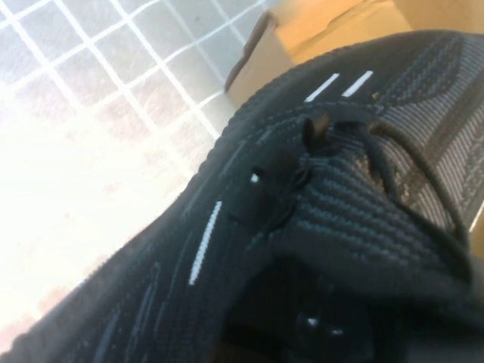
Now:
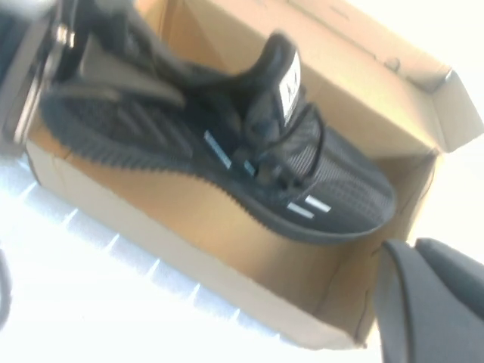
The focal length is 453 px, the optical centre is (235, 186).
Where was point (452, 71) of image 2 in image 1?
out of view
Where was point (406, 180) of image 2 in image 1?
out of view
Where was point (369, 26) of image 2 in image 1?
out of view
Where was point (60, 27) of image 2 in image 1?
out of view
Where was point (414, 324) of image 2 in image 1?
out of view
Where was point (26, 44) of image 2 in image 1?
out of view
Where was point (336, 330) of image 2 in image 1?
out of view
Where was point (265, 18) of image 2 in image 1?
out of view
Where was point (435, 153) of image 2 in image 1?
out of view
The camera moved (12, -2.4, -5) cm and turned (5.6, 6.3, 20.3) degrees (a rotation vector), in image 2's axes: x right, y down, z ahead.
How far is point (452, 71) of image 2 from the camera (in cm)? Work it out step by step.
In image 1: out of view, so can't triangulate
Depth by eye ≈ 57.6 cm
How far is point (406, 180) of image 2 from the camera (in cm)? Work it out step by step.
In image 1: out of view, so can't triangulate
Depth by eye ≈ 46.8 cm
